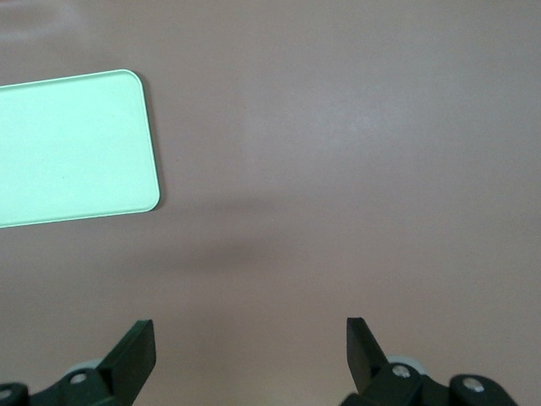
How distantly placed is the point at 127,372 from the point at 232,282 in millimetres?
540

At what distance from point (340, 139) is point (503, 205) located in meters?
0.325

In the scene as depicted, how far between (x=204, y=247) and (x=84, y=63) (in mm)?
410

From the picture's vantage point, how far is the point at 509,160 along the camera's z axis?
584mm

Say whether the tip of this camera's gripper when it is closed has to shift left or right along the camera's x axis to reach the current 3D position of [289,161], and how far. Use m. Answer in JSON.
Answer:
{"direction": "right", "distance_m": 0.042}

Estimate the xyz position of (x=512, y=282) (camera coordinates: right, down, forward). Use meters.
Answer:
(0.458, 0.148, 0.618)

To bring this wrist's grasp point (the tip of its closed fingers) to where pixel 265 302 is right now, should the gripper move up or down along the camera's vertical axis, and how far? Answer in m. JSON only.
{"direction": "down", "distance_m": 0.136}

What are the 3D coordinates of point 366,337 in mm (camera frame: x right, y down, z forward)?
(37, 52, 127)

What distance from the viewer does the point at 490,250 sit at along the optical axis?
0.611m

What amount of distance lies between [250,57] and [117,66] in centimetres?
24.7

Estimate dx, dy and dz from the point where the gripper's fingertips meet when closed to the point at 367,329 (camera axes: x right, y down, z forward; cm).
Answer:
(5.0, -0.8, -2.8)

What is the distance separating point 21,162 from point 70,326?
1.149ft

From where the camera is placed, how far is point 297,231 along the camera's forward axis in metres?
0.628

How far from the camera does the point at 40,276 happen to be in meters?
0.675

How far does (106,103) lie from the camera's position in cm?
60.9

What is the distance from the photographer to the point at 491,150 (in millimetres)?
583

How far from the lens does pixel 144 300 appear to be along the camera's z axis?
0.669 m

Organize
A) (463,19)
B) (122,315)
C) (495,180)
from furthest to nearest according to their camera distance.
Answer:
(122,315) → (495,180) → (463,19)

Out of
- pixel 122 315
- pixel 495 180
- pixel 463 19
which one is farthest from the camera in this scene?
pixel 122 315

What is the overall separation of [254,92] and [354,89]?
179 millimetres

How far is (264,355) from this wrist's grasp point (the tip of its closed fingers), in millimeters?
568

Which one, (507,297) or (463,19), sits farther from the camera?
(507,297)

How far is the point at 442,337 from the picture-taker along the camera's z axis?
2.110 ft

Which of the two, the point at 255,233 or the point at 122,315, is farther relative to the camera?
the point at 122,315

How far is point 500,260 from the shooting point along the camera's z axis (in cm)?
61.3

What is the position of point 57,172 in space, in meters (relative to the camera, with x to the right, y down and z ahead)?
(-0.420, -0.063, 0.634)
